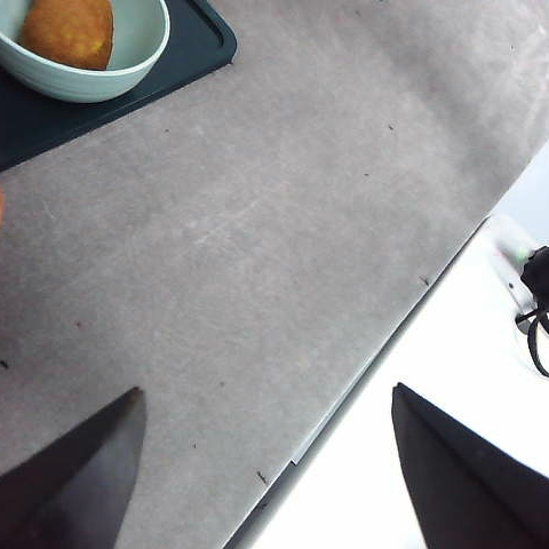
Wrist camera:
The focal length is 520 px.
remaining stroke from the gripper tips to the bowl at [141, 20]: 12 inches.
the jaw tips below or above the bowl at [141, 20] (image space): Below.
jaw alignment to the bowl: Left by 4 inches, up by 4 inches.
